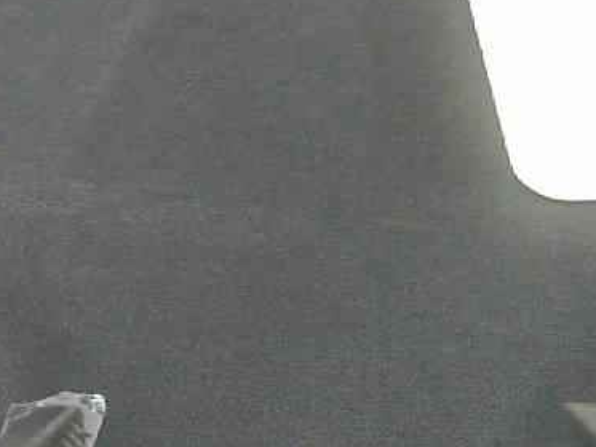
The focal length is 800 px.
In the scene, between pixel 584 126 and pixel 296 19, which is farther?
pixel 296 19

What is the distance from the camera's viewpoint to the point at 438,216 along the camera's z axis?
485 mm

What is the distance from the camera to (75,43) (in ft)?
1.957

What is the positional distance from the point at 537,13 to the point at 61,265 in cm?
29.5

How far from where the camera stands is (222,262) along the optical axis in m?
0.461

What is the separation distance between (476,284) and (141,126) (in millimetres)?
244

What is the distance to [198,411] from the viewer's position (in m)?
0.398

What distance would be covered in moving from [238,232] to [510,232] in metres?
0.163

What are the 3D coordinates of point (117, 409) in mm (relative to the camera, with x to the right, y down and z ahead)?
(-90, 93, 398)

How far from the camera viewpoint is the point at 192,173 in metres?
0.509

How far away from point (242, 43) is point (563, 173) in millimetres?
255

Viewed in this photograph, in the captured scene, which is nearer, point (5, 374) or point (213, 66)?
point (5, 374)

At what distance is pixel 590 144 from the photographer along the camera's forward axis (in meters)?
0.457

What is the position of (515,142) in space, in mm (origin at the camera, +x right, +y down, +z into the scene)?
(137, -51, 503)

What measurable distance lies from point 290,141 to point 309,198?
5.3cm

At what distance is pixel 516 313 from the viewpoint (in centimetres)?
43.7

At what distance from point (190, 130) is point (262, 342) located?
0.176m

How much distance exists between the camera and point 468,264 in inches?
18.12

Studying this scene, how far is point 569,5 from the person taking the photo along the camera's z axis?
1.287 ft

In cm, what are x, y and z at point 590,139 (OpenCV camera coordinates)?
(16.6, -4.7, 45.4)
